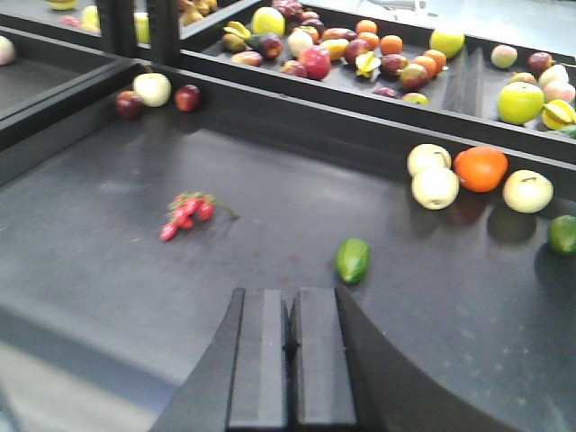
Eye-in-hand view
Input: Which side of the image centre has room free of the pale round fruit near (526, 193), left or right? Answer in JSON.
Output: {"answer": "left"}
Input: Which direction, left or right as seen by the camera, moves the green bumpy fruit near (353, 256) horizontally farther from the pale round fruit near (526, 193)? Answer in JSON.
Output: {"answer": "left"}
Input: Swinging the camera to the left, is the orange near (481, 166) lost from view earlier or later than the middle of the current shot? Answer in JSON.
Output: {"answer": "earlier"}
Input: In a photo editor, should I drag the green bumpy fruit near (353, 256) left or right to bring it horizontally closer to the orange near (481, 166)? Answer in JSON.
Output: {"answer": "right"}
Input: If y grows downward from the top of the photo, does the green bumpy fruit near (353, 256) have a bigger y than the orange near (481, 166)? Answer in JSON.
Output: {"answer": "yes"}
